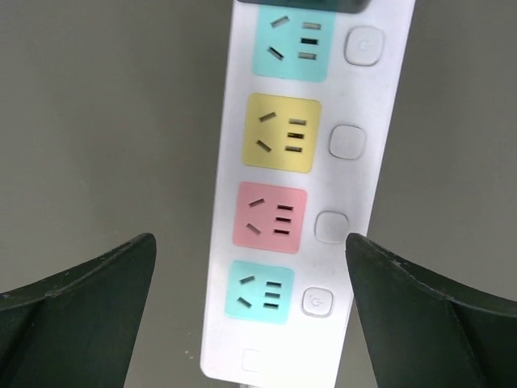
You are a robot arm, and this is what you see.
end effector to the yellow plug axial: 35 millimeters
the yellow plug sideways distance from gripper: right 15 millimeters
